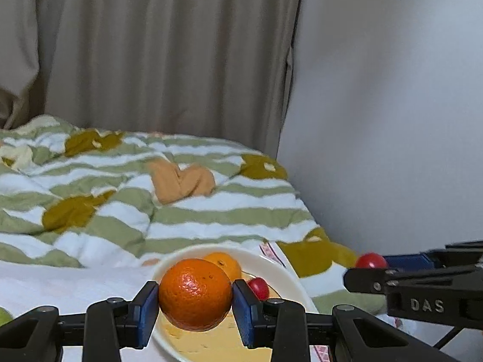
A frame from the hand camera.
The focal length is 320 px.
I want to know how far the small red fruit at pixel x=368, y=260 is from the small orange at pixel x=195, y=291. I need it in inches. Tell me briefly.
Best guess: 6.1 inches.

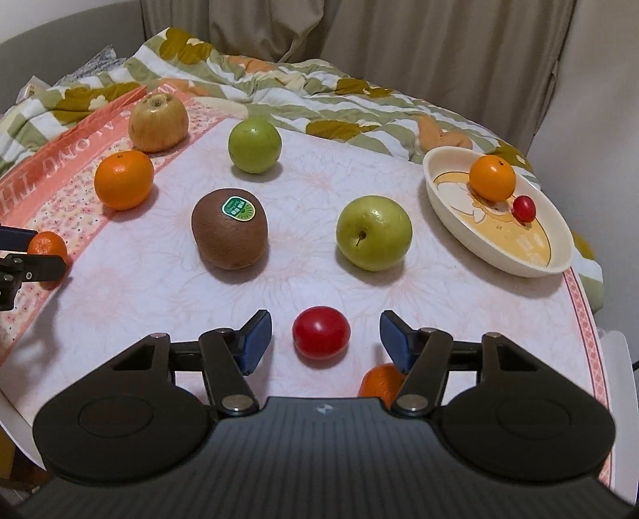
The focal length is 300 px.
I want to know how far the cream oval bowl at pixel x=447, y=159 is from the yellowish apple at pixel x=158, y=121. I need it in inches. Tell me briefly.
Best guess: 13.1 inches.

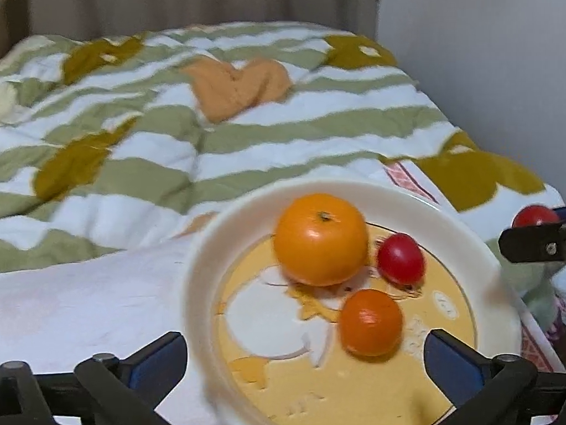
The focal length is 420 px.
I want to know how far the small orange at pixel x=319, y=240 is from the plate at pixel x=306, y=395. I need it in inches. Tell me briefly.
Best guess: 3.4 inches.

